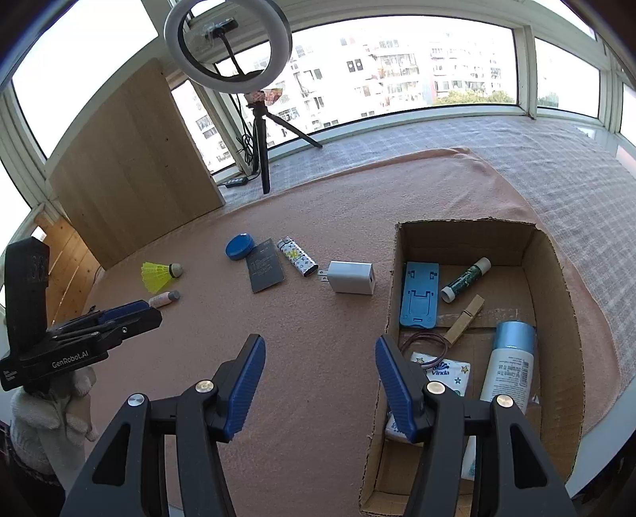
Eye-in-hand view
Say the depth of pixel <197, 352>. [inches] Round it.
12 inches.
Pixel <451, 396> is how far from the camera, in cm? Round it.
7 centimeters.
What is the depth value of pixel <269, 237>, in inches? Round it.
15 inches.
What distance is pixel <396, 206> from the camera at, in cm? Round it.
34 centimeters.
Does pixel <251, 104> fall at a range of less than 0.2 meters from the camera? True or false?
False.
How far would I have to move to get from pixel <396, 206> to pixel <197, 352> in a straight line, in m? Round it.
0.35 meters.
